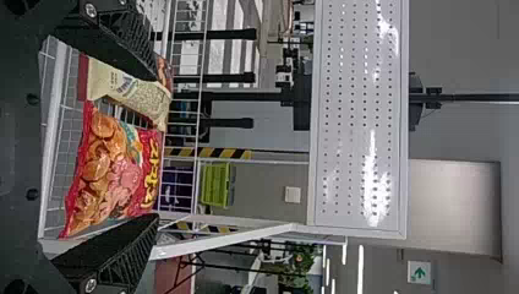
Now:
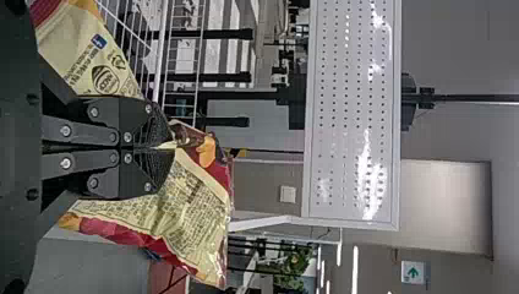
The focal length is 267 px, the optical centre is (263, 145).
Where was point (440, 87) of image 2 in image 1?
[447, 84]
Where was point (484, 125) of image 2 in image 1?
[492, 124]
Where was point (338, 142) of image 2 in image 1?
[344, 148]
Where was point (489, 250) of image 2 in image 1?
[498, 250]
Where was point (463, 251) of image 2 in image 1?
[471, 252]
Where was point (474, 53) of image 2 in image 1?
[482, 50]
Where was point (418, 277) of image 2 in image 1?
[424, 277]
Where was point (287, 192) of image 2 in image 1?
[291, 193]
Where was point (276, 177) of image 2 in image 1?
[280, 177]
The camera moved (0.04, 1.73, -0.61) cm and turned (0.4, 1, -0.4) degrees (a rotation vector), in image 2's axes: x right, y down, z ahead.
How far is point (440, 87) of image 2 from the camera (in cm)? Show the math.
Same point in image 1: (447, 84)
Lens distortion: small
With the camera's turn undone = (447, 84) rotated by (-0.4, -1, 0.4) degrees = (440, 88)
Shift in y = 88 - 87 = 1 px, too small to triangulate
Depth by eye ≈ 273.5 cm
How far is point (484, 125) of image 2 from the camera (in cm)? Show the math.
Same point in image 1: (492, 124)
Lens distortion: small
With the camera's turn undone = (492, 124) rotated by (-0.4, -1, 0.4) degrees = (484, 128)
Shift in y = 128 - 125 = 3 px, too small to triangulate
Depth by eye ≈ 210.0 cm
